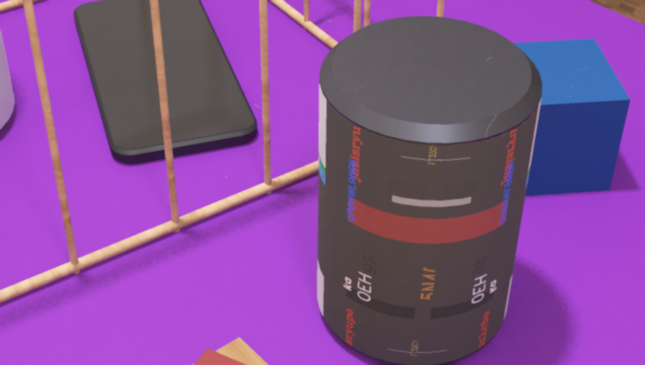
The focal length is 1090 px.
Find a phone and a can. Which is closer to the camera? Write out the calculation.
Phone: at (132, 80), depth ≈ 53.6 cm
Can: at (421, 185), depth ≈ 34.6 cm
Comparison: 34.6 < 53.6
Answer: can
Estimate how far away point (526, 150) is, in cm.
35.8
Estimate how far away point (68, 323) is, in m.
0.42
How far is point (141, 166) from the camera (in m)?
0.50
